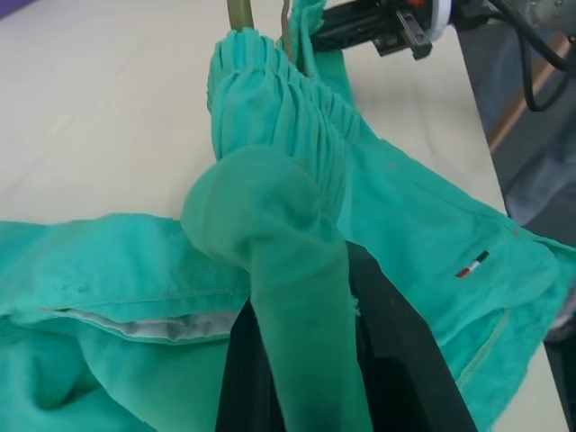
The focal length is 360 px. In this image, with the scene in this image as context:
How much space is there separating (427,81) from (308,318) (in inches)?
15.42

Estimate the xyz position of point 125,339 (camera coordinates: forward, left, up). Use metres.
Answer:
(0.154, 0.070, -0.053)

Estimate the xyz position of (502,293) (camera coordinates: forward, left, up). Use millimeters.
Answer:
(179, -109, -38)

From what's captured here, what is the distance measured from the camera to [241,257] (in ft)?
0.218

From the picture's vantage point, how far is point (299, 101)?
10.3 cm

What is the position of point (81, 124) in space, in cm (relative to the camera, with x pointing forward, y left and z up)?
(30.5, 17.7, 8.1)

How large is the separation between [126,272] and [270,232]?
115 mm

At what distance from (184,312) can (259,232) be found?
0.319ft

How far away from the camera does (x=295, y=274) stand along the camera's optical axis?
0.062 m

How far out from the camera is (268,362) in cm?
6.0

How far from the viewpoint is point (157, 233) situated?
16.6cm

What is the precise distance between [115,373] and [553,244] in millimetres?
245

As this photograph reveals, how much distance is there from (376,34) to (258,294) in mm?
266

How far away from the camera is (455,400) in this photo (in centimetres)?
5.7

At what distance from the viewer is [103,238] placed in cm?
16.6

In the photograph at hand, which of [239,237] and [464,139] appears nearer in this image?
[239,237]

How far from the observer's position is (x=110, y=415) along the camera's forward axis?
149mm

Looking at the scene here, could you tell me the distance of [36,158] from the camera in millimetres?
275

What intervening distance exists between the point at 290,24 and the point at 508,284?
192 mm

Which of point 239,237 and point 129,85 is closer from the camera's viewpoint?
point 239,237

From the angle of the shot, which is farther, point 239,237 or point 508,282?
point 508,282

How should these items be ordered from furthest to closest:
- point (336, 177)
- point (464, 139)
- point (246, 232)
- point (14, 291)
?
point (464, 139) > point (14, 291) > point (336, 177) > point (246, 232)

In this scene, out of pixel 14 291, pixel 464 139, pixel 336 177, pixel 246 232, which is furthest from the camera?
pixel 464 139
